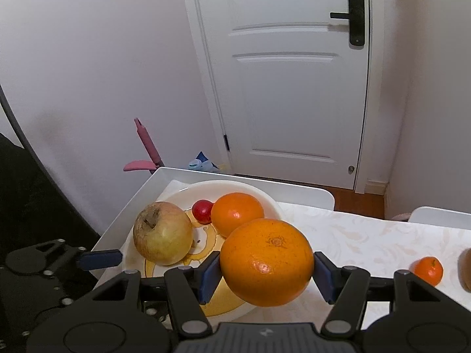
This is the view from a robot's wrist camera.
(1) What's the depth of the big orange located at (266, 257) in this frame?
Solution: 11.6 centimetres
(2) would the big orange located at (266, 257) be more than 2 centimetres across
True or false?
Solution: true
